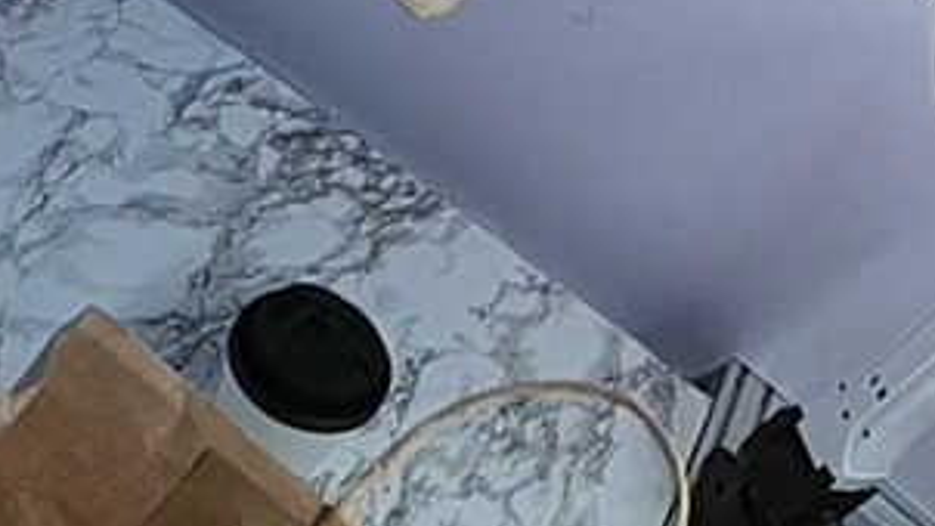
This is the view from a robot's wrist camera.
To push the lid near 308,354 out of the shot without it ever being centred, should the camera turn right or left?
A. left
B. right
B
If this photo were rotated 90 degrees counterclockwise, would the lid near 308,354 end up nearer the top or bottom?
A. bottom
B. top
A
